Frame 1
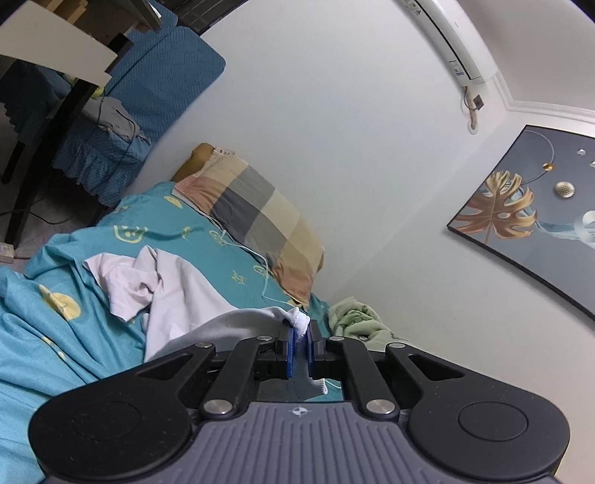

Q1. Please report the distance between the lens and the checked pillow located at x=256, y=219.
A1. Around 111.1 cm.

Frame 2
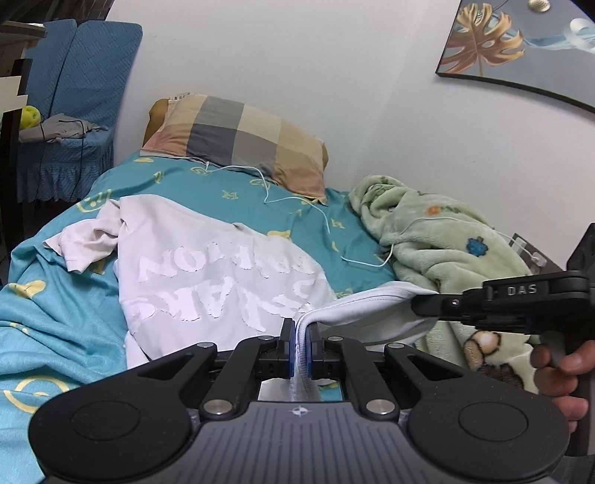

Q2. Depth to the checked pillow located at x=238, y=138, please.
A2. Around 96.7 cm.

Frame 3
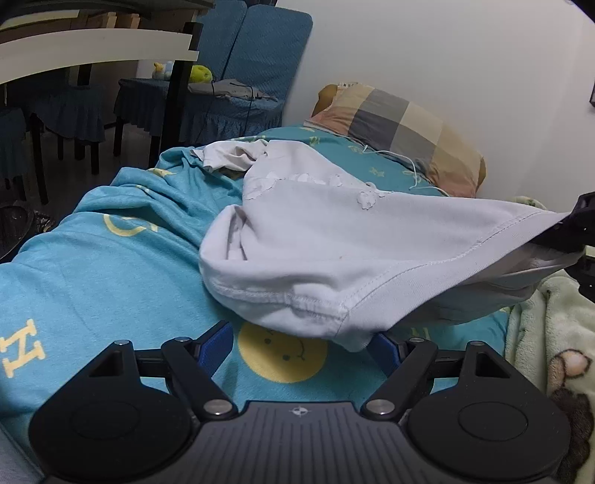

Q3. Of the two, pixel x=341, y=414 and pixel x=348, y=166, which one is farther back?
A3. Pixel x=348, y=166.

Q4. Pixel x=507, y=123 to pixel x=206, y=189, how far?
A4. Around 142.4 cm.

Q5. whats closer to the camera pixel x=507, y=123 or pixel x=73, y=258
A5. Pixel x=73, y=258.

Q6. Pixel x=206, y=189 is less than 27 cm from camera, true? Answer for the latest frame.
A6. No.

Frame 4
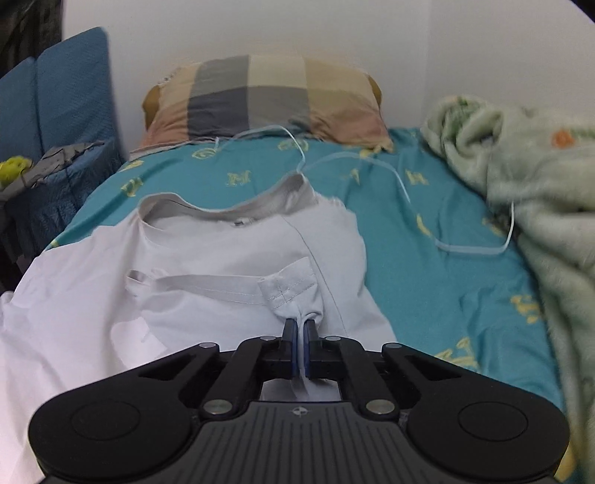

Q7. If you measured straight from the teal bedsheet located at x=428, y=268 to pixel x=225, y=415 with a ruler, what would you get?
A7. Around 29.2 cm.

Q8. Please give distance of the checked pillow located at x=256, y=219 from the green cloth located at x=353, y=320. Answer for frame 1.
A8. Around 56.0 cm.

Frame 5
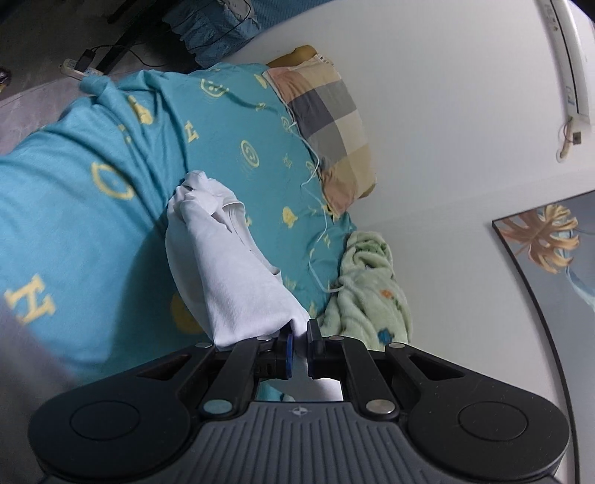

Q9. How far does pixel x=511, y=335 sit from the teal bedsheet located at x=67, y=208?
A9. Around 126.7 cm.

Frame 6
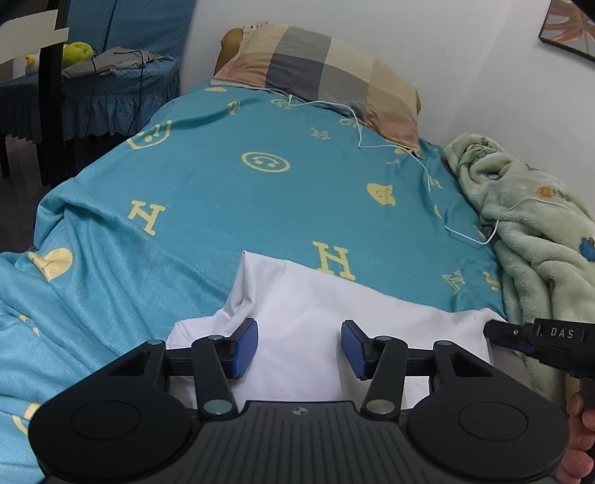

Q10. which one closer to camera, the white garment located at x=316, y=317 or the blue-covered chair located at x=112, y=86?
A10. The white garment.

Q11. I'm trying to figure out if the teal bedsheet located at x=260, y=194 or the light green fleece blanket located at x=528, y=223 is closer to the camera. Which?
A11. The teal bedsheet.

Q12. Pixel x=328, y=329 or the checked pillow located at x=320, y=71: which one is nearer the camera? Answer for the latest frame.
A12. Pixel x=328, y=329.

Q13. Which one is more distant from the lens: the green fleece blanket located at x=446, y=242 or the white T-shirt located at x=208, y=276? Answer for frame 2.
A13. The green fleece blanket.

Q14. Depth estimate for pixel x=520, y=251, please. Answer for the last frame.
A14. Around 39.1 cm.

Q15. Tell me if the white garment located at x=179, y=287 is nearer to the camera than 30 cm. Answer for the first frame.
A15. No.

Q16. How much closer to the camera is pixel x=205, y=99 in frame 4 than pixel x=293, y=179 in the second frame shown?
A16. 37.5 cm.

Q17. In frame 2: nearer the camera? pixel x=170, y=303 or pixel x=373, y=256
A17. Pixel x=170, y=303.

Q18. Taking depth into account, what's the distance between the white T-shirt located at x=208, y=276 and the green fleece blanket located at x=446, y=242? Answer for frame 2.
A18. Around 47.8 cm.

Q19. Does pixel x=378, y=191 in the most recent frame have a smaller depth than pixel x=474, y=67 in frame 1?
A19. Yes.

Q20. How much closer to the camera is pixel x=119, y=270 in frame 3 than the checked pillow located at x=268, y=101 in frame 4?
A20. 46.3 cm.

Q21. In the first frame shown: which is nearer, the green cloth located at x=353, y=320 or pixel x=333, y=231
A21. The green cloth located at x=353, y=320.

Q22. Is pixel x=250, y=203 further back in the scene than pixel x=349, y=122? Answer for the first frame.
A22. No.

